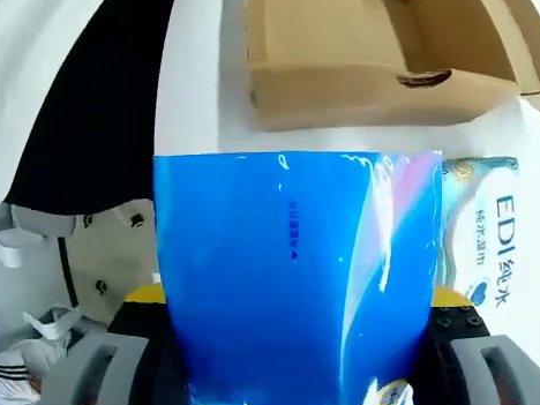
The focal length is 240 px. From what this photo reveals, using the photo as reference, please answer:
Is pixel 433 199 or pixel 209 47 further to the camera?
pixel 209 47

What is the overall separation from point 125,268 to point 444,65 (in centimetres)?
121.2

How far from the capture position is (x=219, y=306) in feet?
0.22

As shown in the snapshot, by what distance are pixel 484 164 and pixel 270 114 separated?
0.462 feet

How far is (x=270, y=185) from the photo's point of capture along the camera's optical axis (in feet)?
0.21

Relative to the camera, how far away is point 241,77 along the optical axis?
0.17 meters

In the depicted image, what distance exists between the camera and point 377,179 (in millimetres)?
61

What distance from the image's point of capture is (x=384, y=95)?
103 millimetres

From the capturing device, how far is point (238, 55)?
175 millimetres

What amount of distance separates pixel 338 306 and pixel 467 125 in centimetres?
21.0

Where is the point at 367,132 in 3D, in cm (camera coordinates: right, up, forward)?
(7.3, 5.2, 16.7)

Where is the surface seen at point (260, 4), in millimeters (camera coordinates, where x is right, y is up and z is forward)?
(-13, 180, 169)

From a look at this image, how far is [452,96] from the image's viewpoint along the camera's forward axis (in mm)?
94

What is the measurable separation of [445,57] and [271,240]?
0.20 metres

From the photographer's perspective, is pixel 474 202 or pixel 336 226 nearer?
pixel 336 226

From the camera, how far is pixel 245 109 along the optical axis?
0.575ft

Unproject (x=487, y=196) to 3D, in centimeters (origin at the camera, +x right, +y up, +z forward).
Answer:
(12.3, 0.0, 9.8)

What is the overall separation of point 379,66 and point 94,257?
1.32 m

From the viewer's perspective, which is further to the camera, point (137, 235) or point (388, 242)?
point (137, 235)

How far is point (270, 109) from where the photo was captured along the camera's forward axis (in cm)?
11.7

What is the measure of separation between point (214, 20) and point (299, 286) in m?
0.23

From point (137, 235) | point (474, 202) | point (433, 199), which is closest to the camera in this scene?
point (433, 199)

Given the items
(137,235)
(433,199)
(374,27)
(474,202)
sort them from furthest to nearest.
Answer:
(137,235), (374,27), (474,202), (433,199)
